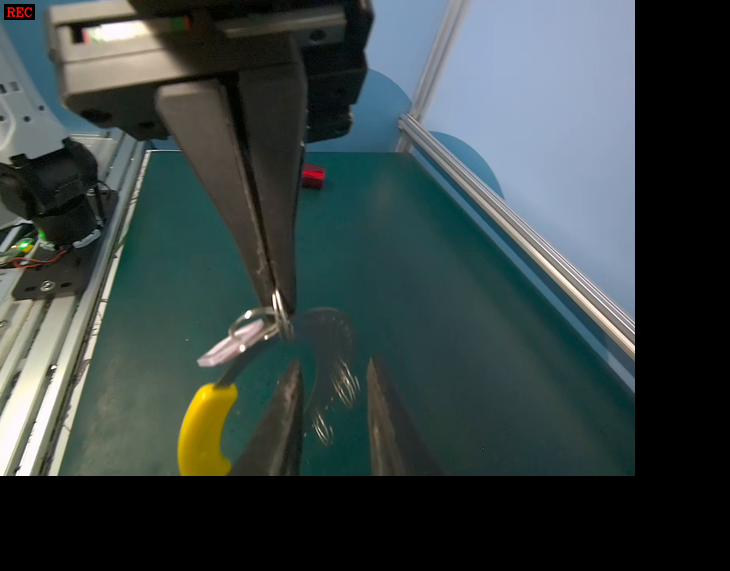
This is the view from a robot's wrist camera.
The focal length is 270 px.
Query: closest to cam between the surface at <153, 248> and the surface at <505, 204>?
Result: The surface at <153, 248>.
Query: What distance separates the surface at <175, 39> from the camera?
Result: Approx. 3.0 in.
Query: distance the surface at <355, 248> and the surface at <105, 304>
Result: Approx. 14.7 in.
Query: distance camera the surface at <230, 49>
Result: Approx. 3.0 in.
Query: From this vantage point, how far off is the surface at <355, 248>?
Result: Approx. 19.6 in.
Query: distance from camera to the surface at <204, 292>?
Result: Approx. 15.5 in.
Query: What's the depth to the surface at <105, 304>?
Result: Approx. 14.2 in.
